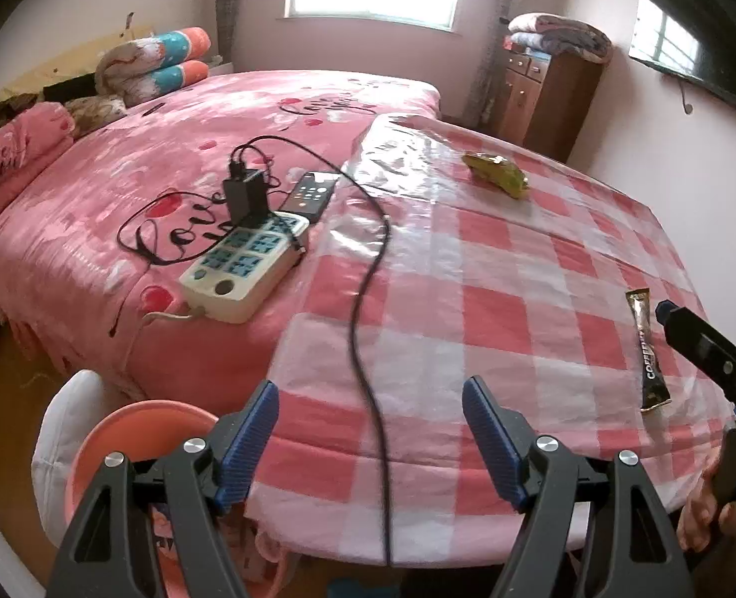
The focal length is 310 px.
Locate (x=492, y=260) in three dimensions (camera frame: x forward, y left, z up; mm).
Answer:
(255, -111, 35)

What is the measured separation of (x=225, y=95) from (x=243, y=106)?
12.04 inches

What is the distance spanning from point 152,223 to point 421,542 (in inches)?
21.32

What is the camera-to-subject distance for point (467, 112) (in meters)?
2.138

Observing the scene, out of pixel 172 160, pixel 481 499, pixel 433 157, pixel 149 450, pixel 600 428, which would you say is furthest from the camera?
pixel 172 160

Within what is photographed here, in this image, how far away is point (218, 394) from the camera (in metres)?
0.284

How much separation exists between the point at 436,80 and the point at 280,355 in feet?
8.828

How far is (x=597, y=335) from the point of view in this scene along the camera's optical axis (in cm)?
21.5

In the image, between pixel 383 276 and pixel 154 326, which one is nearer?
pixel 383 276

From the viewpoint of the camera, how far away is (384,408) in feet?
0.547

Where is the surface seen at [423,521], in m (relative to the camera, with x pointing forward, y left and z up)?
(0.127, -0.029, -0.116)

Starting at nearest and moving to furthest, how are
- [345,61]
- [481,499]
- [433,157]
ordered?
[481,499] → [433,157] → [345,61]

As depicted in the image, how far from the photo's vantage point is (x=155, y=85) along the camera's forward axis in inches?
41.09

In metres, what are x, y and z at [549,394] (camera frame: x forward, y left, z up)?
(0.178, -0.126, -0.066)

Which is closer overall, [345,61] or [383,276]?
[383,276]

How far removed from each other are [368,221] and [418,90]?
1255 millimetres

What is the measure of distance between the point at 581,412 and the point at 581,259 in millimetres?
186

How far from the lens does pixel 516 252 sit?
0.267 meters

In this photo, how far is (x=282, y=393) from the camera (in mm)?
165

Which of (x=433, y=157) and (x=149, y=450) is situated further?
(x=433, y=157)

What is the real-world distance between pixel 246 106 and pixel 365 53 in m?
1.852

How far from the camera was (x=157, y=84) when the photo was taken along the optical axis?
41.25 inches

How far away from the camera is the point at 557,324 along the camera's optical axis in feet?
0.715
